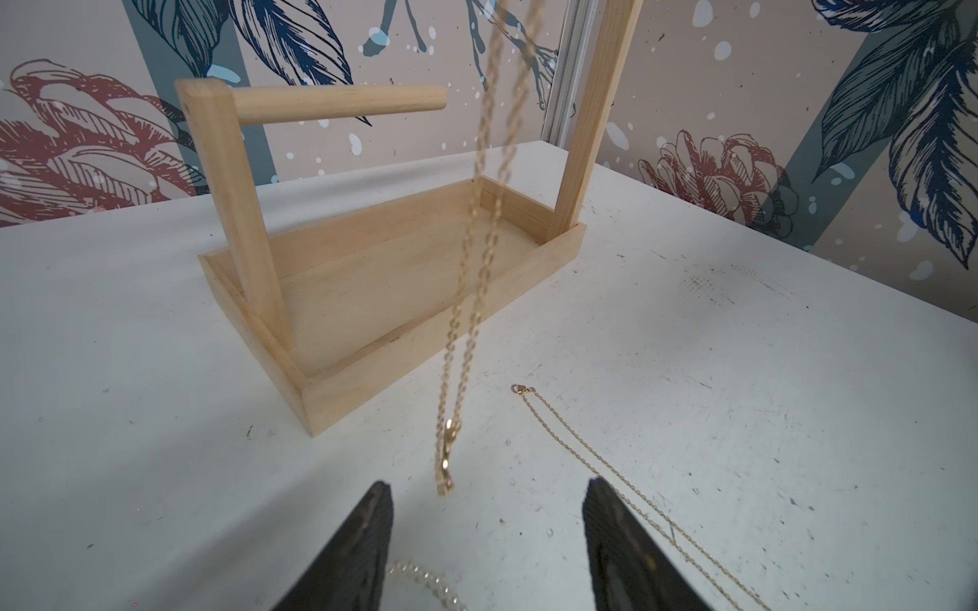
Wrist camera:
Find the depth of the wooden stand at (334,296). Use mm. 280 millimeters
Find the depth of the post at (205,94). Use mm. 141 millimeters
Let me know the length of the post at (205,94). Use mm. 146 millimeters
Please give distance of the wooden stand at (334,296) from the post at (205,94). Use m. 0.160 meters
